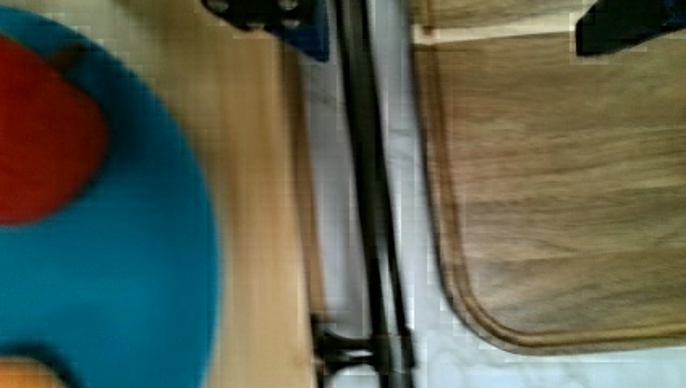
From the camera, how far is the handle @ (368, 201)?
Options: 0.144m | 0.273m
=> 0.273m
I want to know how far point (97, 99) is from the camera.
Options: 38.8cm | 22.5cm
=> 22.5cm
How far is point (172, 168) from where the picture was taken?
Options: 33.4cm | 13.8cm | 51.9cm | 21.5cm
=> 21.5cm
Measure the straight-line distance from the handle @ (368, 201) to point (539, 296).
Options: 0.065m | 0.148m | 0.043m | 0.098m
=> 0.148m
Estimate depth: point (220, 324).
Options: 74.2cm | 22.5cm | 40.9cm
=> 22.5cm
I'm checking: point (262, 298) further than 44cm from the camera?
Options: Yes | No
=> No
